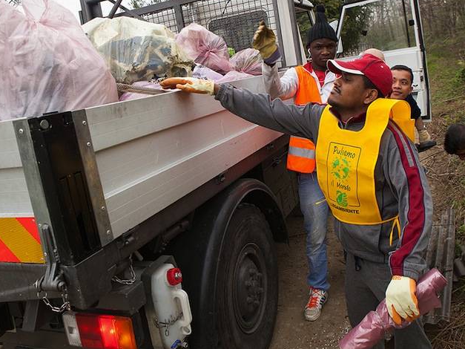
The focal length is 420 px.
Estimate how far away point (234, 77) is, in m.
2.833
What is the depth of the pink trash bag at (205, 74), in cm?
267.2
